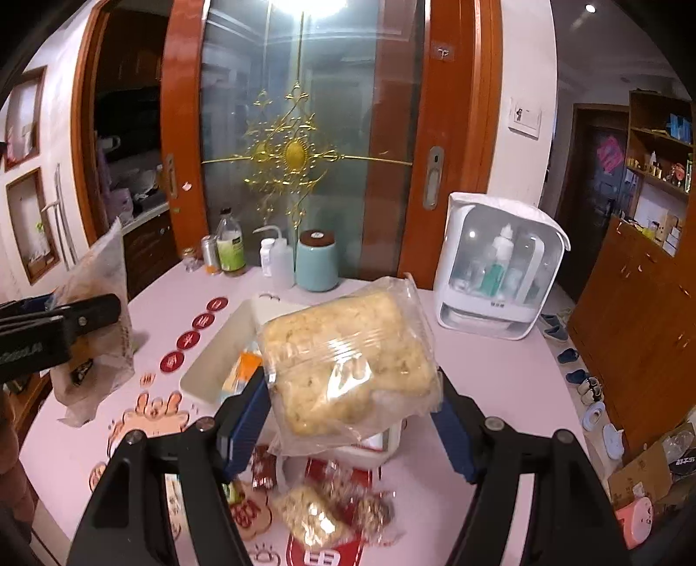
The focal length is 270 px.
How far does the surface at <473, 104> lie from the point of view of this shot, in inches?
Approximately 16.9 in.
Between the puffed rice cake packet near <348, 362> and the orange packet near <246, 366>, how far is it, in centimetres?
I'd say 32.6 cm.
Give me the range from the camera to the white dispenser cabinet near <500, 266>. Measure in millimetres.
Its depth is about 490 mm.
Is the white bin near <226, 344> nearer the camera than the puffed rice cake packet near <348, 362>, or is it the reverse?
The puffed rice cake packet is in front.
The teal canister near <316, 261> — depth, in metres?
Around 0.624 m.
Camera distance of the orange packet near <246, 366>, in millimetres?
About 376 mm.
